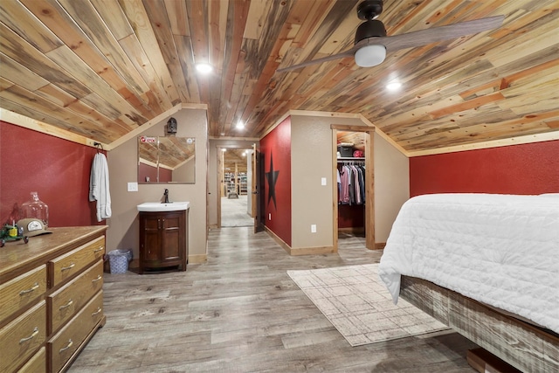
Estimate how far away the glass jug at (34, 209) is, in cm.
199.0
